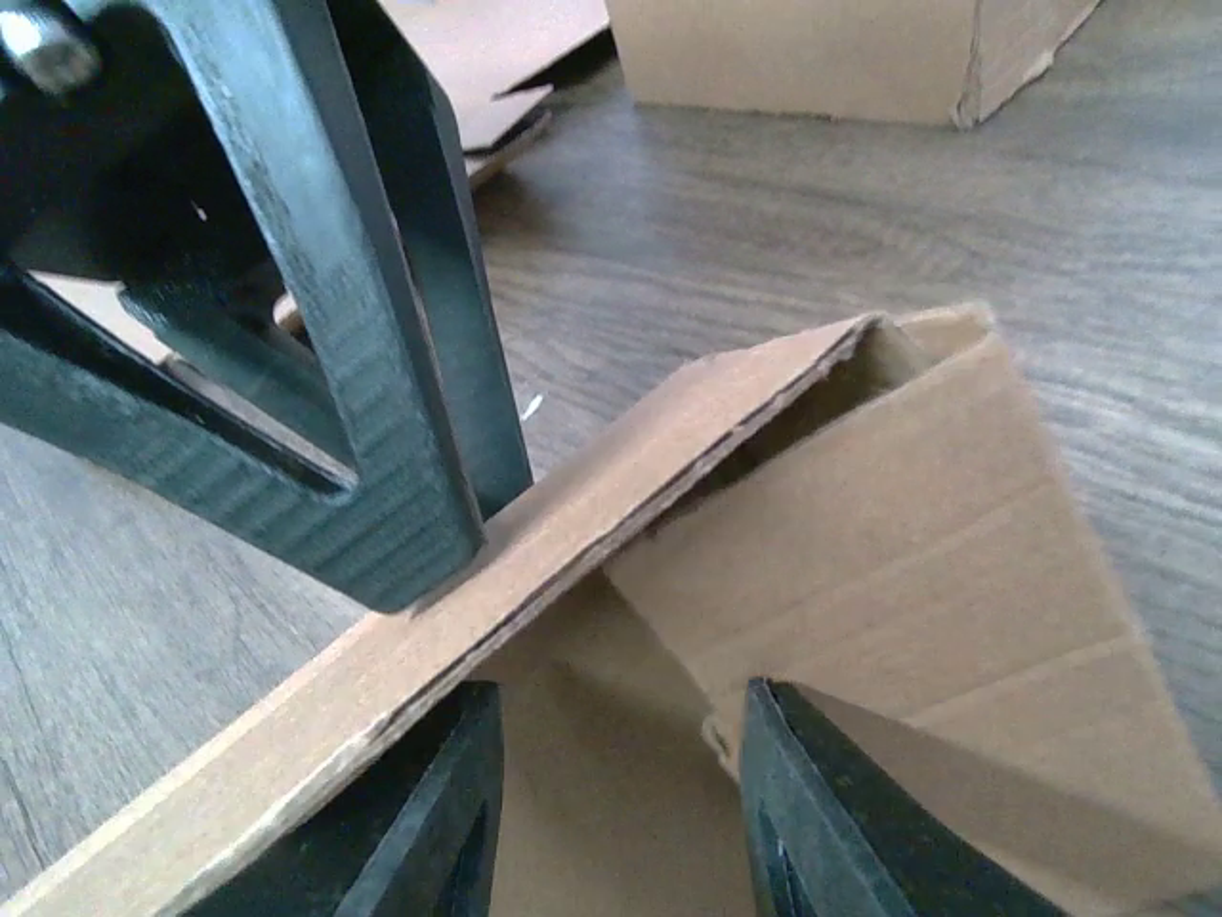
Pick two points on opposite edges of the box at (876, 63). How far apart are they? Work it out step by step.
Actual size ≈ 19.6 cm
Edges: (623, 63), (1051, 63)
Size in pixels = 1051 - 623 = 428 px
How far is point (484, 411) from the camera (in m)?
0.123
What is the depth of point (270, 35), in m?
0.067
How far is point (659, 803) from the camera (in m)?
0.104
